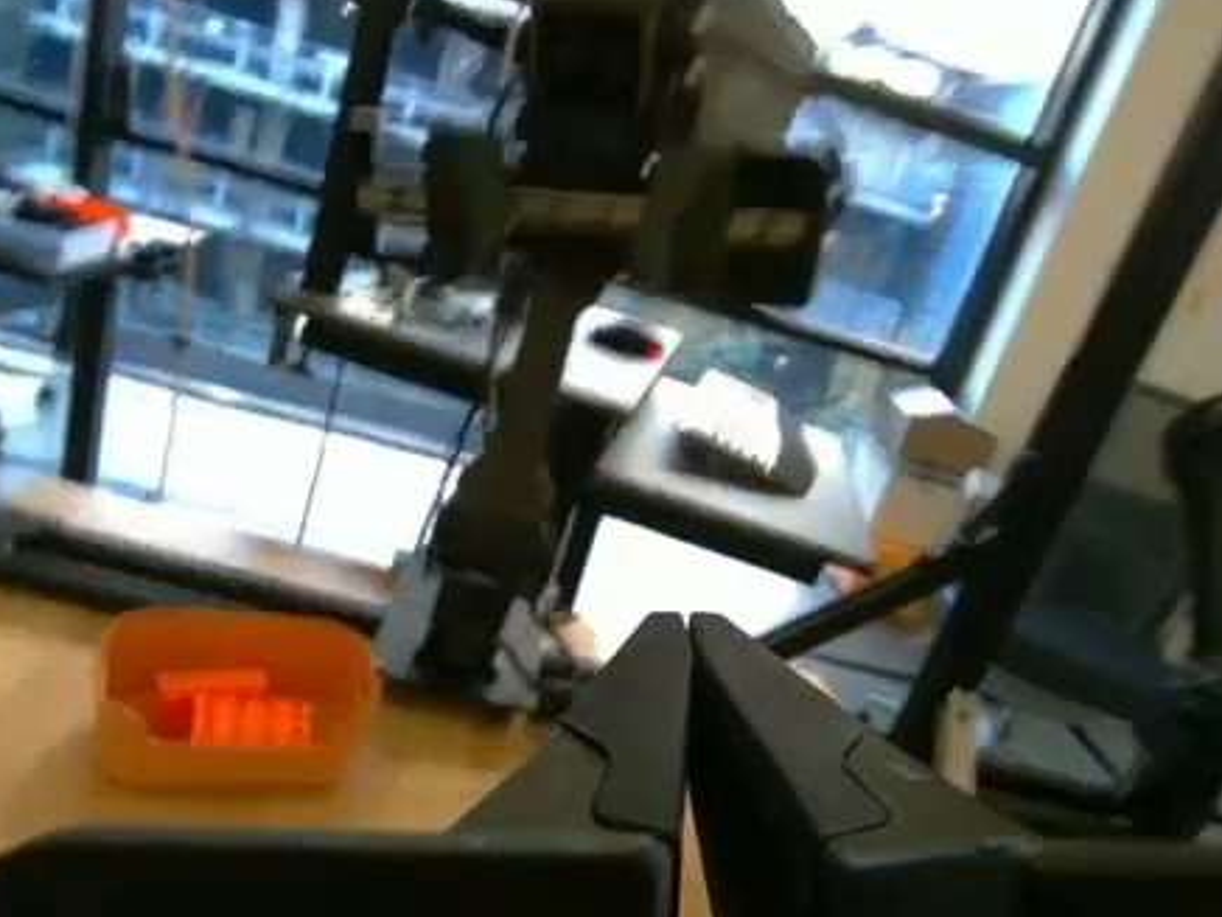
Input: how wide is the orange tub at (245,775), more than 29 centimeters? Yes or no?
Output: No.
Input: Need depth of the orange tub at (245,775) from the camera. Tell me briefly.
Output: Somewhere near 51.6 centimeters.
